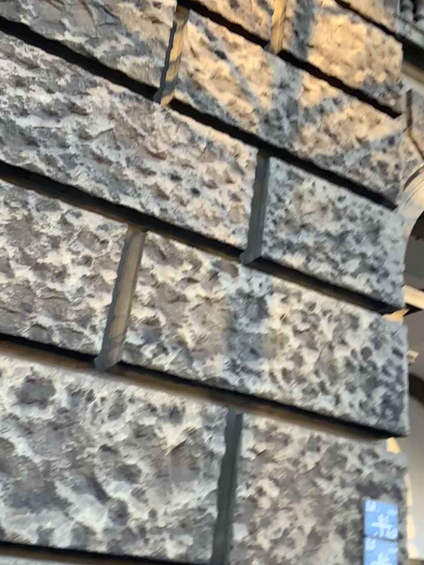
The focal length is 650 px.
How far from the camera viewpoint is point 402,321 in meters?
2.69

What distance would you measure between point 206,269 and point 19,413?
30.7 inches

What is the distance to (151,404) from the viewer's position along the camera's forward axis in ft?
6.51

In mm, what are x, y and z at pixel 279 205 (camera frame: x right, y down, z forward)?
(265, -301, 2524)

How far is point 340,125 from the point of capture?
111 inches

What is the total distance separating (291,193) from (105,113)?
80 centimetres

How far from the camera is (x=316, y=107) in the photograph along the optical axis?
9.11 feet

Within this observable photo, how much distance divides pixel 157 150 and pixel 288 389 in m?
0.95

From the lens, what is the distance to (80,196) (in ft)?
6.86

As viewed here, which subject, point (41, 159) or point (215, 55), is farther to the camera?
point (215, 55)

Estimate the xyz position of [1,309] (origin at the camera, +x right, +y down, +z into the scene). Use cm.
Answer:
(-58, 7, 185)

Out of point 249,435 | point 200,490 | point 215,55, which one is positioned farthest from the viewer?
point 215,55

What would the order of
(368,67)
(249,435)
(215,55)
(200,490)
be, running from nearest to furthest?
(200,490) < (249,435) < (215,55) < (368,67)

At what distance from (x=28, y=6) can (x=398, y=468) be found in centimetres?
207

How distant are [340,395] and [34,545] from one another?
3.73 ft

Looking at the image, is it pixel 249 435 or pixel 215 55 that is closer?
pixel 249 435

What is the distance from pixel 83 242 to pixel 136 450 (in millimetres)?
643

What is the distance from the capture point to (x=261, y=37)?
9.00 feet

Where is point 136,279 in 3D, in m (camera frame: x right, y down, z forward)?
(-0.24, -0.01, 2.11)

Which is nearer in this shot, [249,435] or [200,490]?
[200,490]

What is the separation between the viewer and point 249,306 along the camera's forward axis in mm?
2291

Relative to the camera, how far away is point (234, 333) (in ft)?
7.30

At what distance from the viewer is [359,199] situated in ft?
8.94
